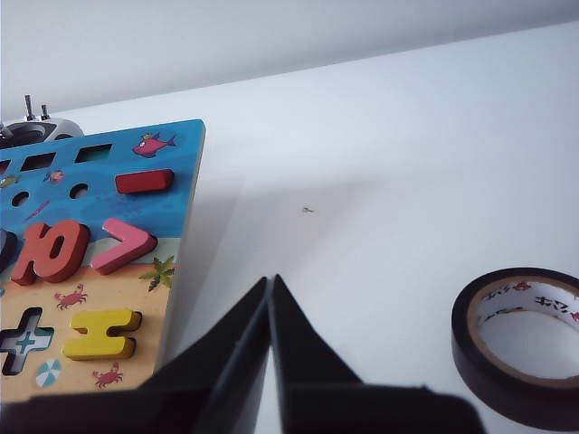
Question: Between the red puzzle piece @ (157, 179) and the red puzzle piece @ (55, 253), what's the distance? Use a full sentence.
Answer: The vector from the red puzzle piece @ (157, 179) to the red puzzle piece @ (55, 253) has a length of 70 mm.

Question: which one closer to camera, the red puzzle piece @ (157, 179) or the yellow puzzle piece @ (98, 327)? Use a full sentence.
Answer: Between the red puzzle piece @ (157, 179) and the yellow puzzle piece @ (98, 327), the lens is nearest to the yellow puzzle piece.

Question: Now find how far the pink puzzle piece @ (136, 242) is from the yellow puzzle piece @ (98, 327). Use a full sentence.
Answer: The yellow puzzle piece @ (98, 327) and the pink puzzle piece @ (136, 242) sit about 47 mm from each other.

